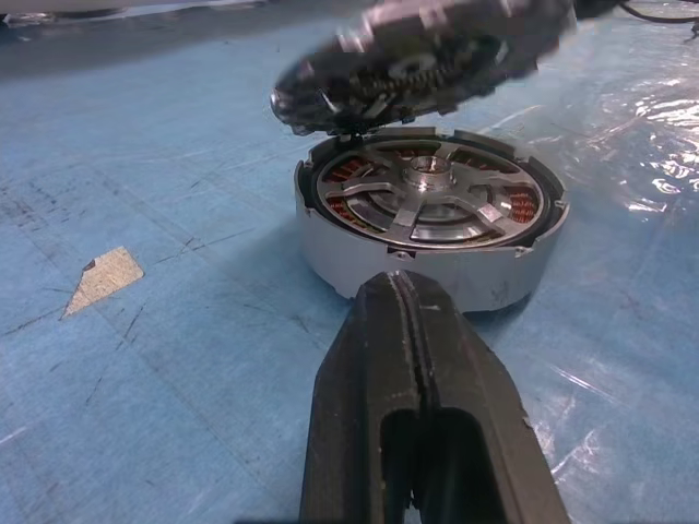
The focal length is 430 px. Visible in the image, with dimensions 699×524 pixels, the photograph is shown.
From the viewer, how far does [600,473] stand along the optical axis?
0.10 m

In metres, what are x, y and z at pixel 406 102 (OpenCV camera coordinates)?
(0.018, -0.053, 0.144)

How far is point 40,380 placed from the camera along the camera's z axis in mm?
120

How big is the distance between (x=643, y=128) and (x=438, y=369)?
11.68 inches

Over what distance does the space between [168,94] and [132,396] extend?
0.872 ft

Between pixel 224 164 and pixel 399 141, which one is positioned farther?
pixel 224 164

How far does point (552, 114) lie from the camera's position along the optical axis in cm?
29.8

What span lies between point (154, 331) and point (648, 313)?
0.538 ft

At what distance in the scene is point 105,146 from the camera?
9.60 inches

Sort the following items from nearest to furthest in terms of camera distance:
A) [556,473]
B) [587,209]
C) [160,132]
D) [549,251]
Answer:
[556,473], [549,251], [587,209], [160,132]

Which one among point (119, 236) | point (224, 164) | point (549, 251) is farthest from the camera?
point (224, 164)

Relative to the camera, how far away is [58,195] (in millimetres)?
200

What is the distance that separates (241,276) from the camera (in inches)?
6.18

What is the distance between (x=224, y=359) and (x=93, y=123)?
22.3cm

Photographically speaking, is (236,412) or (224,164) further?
(224,164)

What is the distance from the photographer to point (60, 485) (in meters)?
0.10

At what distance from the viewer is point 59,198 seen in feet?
0.65

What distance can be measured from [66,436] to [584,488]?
0.416ft

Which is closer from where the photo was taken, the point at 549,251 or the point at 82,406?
the point at 82,406

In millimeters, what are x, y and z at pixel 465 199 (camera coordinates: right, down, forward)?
(38, -21, 144)

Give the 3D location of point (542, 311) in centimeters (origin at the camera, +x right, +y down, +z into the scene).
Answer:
(6.4, 1.7, 14.6)

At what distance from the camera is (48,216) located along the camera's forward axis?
0.614 feet

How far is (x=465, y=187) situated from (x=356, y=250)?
5.2 centimetres
